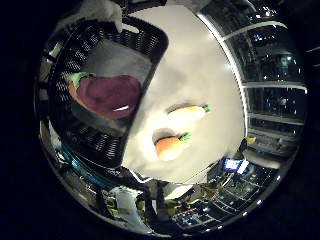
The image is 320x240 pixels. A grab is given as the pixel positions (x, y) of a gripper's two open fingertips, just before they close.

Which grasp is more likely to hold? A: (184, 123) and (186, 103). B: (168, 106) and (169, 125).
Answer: A

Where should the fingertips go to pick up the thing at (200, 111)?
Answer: [[186, 104], [187, 122]]

